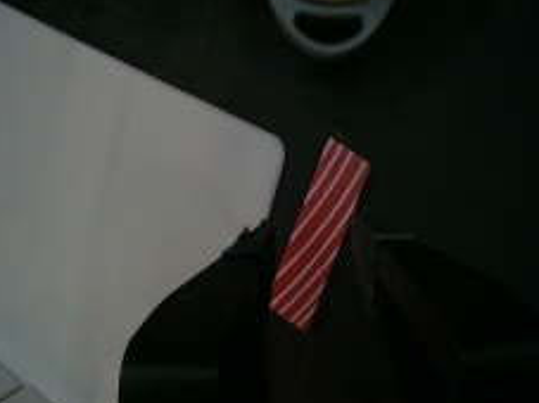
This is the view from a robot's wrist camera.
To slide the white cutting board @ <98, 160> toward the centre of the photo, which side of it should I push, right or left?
left
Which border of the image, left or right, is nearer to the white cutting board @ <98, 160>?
left
